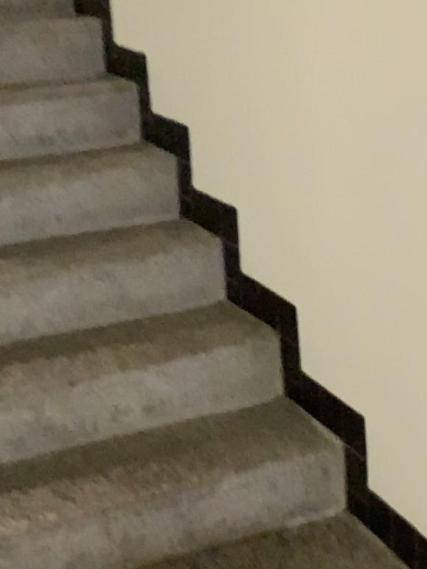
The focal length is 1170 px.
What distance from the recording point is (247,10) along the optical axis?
2556 millimetres

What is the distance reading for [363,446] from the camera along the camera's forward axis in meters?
2.43

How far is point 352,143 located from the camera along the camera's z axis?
2220 mm

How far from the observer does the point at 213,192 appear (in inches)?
115

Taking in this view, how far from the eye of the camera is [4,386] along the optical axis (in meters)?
2.60

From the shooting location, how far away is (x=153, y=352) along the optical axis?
272cm

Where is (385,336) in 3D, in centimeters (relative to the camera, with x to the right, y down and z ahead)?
(33, 10, 224)

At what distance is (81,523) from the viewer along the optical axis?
2.33 metres

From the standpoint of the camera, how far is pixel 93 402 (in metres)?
2.59

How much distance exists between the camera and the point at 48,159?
326 cm
